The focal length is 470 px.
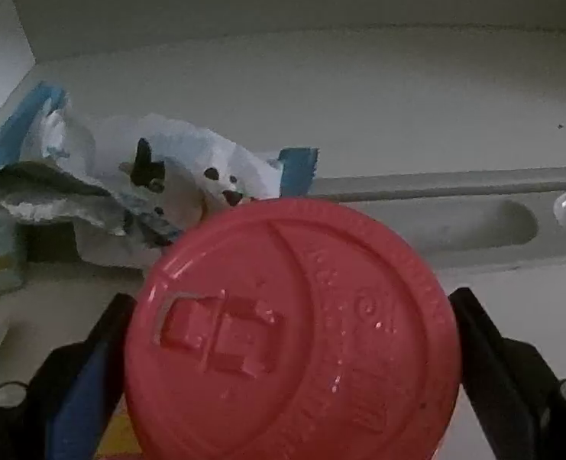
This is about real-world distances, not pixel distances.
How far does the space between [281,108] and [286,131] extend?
2.2 centimetres

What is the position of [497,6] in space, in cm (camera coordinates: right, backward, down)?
(16.3, -30.1, -16.7)

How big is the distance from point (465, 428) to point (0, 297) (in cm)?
20.3

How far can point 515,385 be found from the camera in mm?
84

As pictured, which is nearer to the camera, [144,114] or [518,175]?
[518,175]

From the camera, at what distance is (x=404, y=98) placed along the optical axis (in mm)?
261

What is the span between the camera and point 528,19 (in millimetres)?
305

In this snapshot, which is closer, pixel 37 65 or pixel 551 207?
pixel 551 207

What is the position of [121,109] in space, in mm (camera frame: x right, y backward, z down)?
(-105, -285, -76)

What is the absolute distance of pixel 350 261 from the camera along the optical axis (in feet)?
0.397

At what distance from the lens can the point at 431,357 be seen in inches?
4.18

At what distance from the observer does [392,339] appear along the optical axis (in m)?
0.111

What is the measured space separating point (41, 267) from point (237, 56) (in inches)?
7.72

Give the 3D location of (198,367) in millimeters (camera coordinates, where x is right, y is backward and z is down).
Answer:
(-21, -113, 35)

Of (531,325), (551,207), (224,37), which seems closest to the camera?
(531,325)

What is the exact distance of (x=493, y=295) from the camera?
171mm

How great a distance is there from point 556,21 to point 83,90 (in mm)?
369

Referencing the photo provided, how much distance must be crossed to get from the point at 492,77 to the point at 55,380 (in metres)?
0.287

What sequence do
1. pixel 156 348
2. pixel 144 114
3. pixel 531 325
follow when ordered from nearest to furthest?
pixel 156 348 < pixel 531 325 < pixel 144 114

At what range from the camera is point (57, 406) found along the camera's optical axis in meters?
0.081

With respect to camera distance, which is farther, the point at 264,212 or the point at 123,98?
the point at 123,98

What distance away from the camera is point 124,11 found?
315 millimetres
